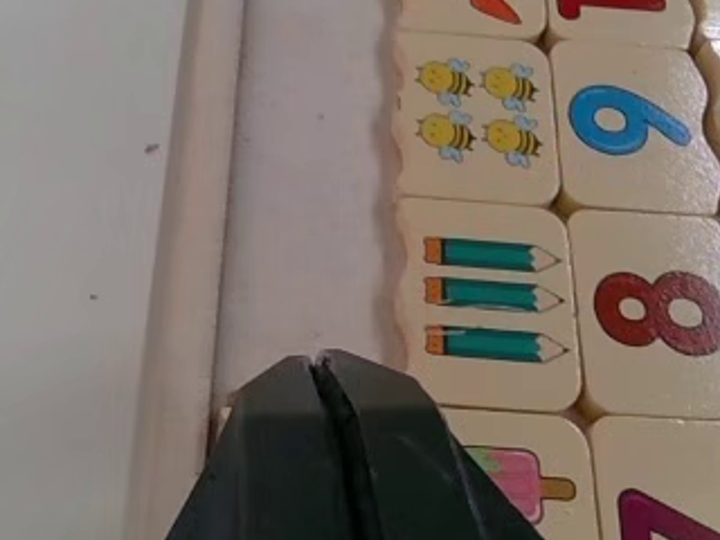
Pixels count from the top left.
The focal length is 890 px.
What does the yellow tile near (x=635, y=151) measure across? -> About 2.6 cm, judging by the image.
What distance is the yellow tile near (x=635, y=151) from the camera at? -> Close to 15.2 cm.
